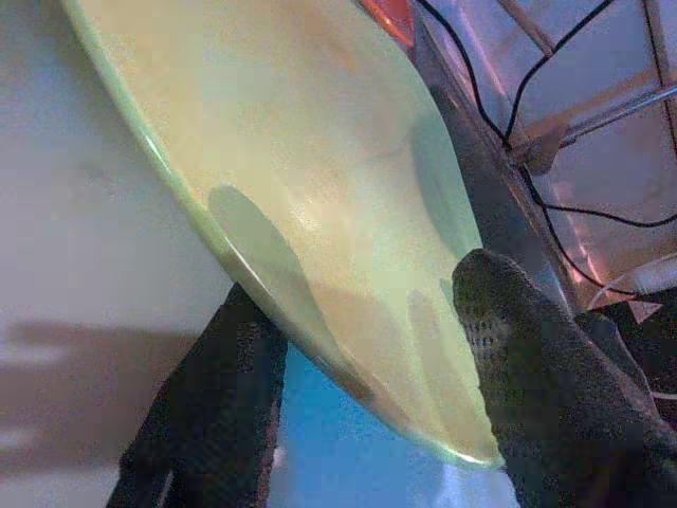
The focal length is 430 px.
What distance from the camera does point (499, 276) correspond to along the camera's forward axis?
0.291 ft

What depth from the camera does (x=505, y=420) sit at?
7.7 cm

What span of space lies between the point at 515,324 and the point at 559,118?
0.538 m

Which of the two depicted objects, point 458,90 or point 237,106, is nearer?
point 237,106

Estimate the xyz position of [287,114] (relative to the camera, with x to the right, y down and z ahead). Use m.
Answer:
(-0.017, -0.045, 0.135)

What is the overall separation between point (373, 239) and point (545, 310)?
0.256 ft

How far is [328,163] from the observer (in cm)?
14.8

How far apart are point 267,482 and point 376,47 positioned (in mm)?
208

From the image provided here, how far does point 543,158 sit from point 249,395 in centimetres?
51.6

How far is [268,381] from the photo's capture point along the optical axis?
70mm

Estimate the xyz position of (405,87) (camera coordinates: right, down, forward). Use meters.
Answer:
(0.034, -0.092, 0.233)

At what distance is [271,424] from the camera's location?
0.227 feet

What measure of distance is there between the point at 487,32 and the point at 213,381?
51.7 centimetres

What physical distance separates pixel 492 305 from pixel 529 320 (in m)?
0.012

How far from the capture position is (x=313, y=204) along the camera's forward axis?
12.8 centimetres

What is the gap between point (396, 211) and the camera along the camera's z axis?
0.180 meters

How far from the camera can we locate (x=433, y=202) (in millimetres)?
219

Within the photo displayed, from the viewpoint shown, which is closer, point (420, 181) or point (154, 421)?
point (154, 421)

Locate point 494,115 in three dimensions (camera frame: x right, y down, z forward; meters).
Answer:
(0.187, -0.174, 0.526)

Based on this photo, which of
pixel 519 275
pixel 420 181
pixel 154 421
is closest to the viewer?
pixel 154 421

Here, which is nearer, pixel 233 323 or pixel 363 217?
pixel 233 323

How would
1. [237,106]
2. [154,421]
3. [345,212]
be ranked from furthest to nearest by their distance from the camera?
[345,212]
[237,106]
[154,421]

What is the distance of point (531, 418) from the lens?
6.9cm
